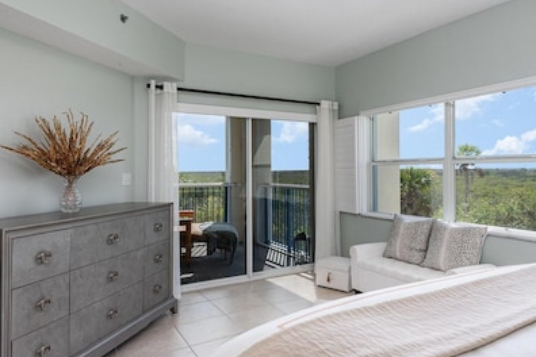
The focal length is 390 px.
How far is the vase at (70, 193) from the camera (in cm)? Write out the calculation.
Endpoints: (70, 177), (70, 212)
Physical size ~ 25.4 cm
Apparent size = 212 - 177 = 35 px
Depth = focal length * physical size / apparent size = 390 * 25.4 / 35 = 283.0 cm
